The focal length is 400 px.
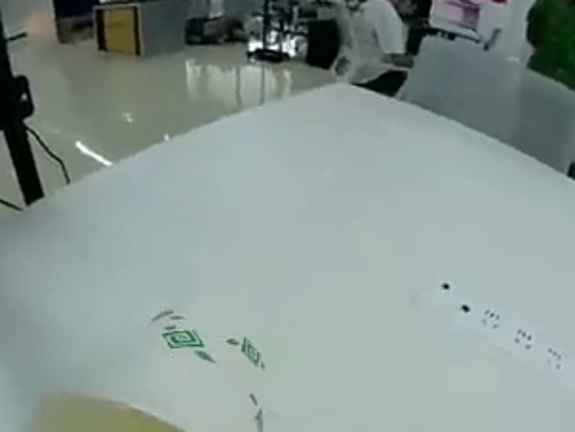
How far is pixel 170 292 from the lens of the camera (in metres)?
0.360

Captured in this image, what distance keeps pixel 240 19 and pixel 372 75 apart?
3281 millimetres

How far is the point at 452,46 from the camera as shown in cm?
85.5

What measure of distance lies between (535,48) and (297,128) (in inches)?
67.67

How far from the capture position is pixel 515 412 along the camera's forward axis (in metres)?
0.278

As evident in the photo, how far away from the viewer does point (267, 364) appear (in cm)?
30.5

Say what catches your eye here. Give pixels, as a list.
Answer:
- white paper cup [155,419]

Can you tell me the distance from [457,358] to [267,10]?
442.0 centimetres

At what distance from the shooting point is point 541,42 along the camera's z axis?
5.169ft

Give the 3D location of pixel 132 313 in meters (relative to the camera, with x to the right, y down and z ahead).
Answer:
(-0.140, 0.086, 0.332)

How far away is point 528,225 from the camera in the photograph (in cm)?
53.5

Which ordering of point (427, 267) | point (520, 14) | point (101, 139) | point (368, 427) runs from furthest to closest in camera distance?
point (520, 14)
point (101, 139)
point (427, 267)
point (368, 427)

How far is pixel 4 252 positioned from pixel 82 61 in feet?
15.427

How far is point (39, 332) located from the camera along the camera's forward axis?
299mm

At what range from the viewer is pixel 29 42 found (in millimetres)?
4674

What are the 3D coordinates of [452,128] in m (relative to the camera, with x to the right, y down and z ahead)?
(0.374, -0.206, 0.841)

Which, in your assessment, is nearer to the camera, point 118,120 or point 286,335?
point 286,335

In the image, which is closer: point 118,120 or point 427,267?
point 427,267
